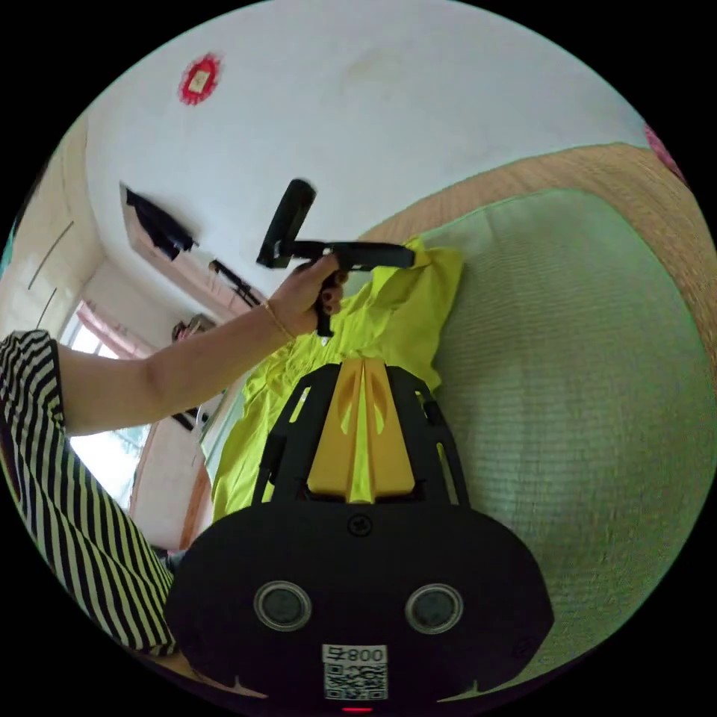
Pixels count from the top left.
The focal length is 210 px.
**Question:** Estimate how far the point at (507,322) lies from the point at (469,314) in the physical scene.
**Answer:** 1.8 in.

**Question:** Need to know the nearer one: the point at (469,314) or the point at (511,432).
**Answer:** The point at (511,432).

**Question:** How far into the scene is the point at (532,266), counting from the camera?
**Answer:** 6.9 in.

